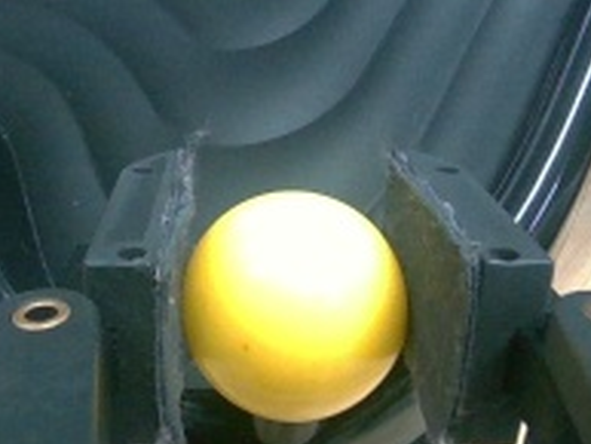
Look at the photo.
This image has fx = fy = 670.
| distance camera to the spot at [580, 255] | 306mm |
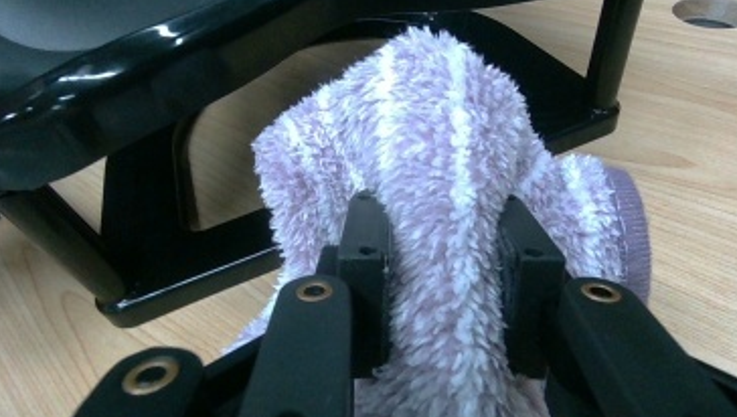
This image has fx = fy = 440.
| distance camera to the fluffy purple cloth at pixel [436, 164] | 97mm |
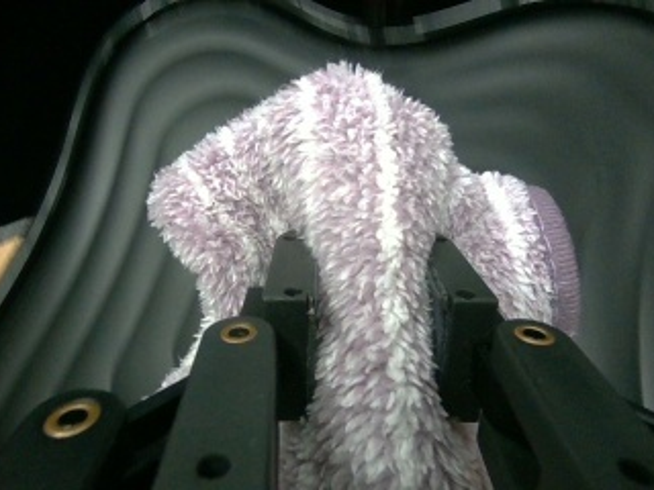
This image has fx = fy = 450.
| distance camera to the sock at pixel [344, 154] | 104mm |
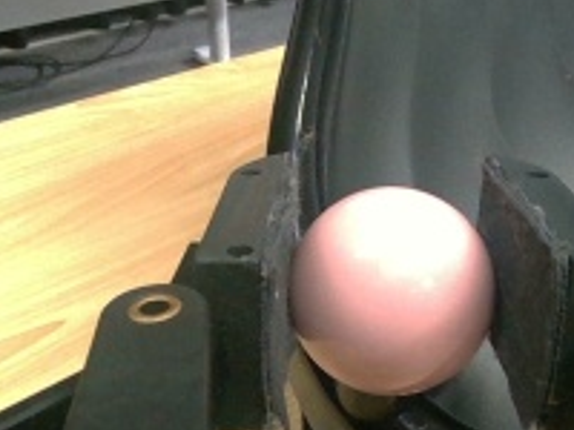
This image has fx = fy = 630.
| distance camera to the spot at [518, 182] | 92mm |
